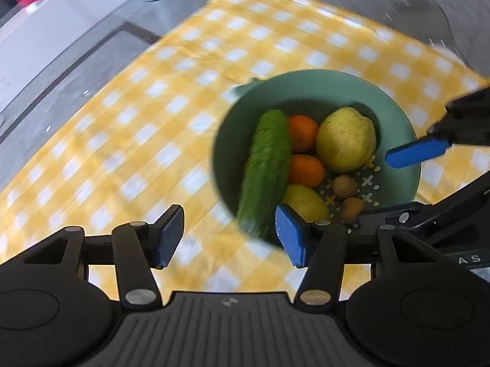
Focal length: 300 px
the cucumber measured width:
38mm
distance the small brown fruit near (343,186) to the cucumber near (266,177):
106mm
